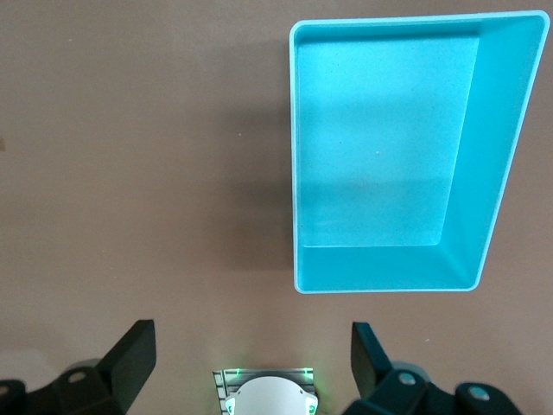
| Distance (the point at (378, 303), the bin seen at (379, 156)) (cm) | 26 |
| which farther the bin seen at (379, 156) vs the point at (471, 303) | point at (471, 303) |
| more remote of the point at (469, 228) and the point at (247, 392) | point at (247, 392) |
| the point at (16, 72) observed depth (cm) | 43 |
